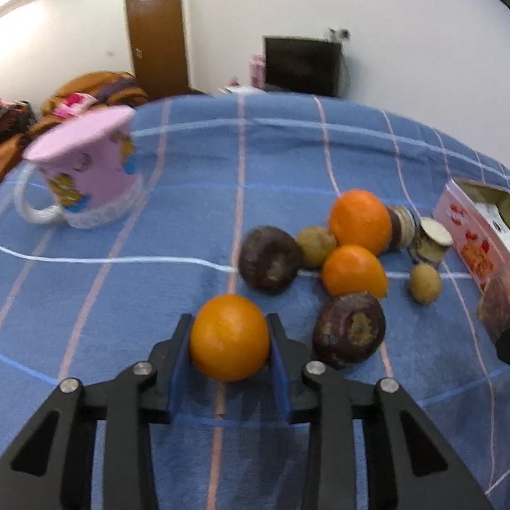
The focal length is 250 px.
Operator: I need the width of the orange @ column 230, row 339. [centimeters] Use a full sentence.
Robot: Measured across, the orange @ column 230, row 339 comes to 3.3 cm.
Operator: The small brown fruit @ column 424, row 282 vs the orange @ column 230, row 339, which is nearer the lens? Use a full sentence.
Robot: Comparing how far the small brown fruit @ column 424, row 282 and the orange @ column 230, row 339 are from the camera, the nearer is the orange.
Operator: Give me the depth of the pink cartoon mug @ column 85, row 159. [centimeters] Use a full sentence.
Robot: Along the camera's viewing axis, the pink cartoon mug @ column 85, row 159 is 14.8 cm out.
